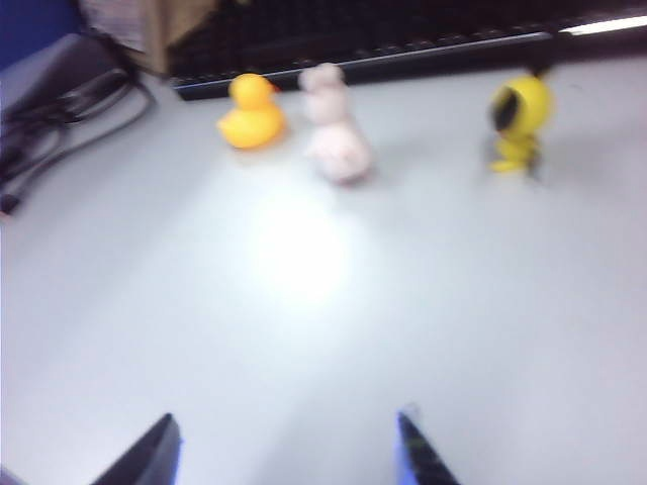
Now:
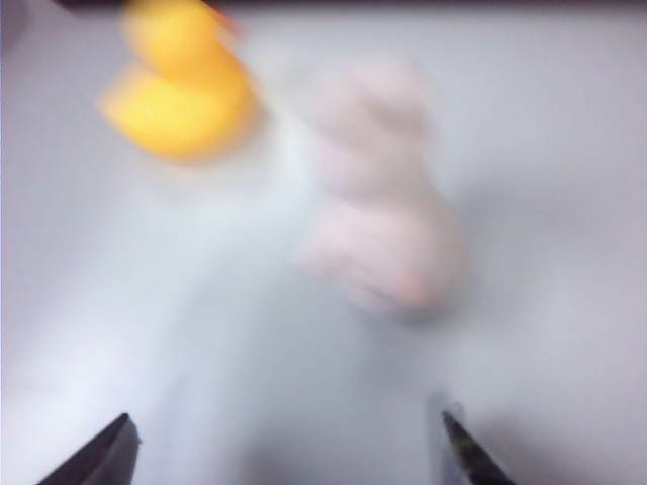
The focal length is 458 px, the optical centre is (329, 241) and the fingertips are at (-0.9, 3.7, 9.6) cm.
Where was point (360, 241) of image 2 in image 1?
[329, 141]
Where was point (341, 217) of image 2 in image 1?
[321, 133]
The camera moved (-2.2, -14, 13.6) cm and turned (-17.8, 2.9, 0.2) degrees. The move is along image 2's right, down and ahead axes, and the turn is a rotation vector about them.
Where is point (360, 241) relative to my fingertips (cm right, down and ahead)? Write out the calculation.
Match in image 1: (329, 141)
Lens distortion: small
Without the rotation = (329, 141) rotated by (17.8, -2.9, -0.2) degrees = (303, -25)
Disparity in y = -25 - 241 = -266 px
Pixels from centre = -25 - 241 = -266 px
Depth = (focal length · move down - pixels from centre · move ahead) / disparity = (458 · (-14) - (-266) · 13.6) / (-266) = (-6412 - (-3617.6)) / (-266) = -2794.4 / (-266) = 10.5 cm
Right of the camera = (x - centre x) · depth / focal length = (360 - 329) · 10.5 / 458 = 0.7 cm
Down from the camera = (y - centre y) · depth / focal length = (241 - 241) · 10.5 / 458 = 0.0 cm
Offset = (right, down, depth) - fingertips = (0.7, 0.0, 10.5) - (-0.9, 3.7, 9.6) = (1.6, -3.7, 0.9) cm
Between the fingers? no
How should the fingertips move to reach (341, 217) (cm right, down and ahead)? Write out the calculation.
Match in image 1: (321, 133)
Lens distortion: small
Without the rotation = (321, 133) rotated by (17.8, -2.9, -0.2) degrees = (294, -35)
Disparity in y = -35 - 217 = -252 px
Pixels from centre = -35 - 241 = -276 px
Depth = (focal length · move down - pixels from centre · move ahead) / disparity = (458 · (-14) - (-276) · 13.6) / (-252) = (-6412 - (-3753.6)) / (-252) = -2658.4 / (-252) = 10.5 cm
Right of the camera = (x - centre x) · depth / focal length = (341 - 329) · 10.5 / 458 = 0.3 cm
Down from the camera = (y - centre y) · depth / focal length = (217 - 241) · 10.5 / 458 = -0.6 cm
Offset = (right, down, depth) - fingertips = (0.3, -0.6, 10.5) - (-0.9, 3.7, 9.6) = (1.2, -4.3, 0.9) cm
Between the fingers? no
